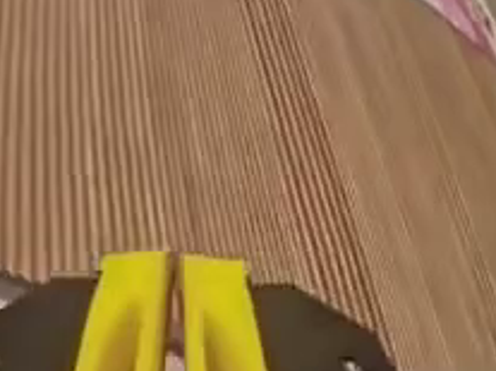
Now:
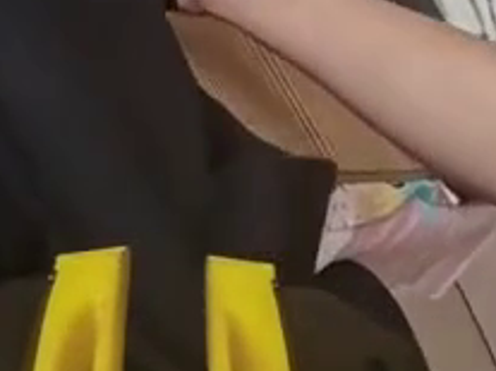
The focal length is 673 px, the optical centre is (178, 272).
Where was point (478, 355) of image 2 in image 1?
out of view
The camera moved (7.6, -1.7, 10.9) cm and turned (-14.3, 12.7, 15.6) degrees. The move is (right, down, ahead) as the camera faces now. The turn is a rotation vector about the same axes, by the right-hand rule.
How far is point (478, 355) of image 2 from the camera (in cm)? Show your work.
Same point in image 1: out of view, so can't triangulate
Estimated depth ≈ 262.1 cm
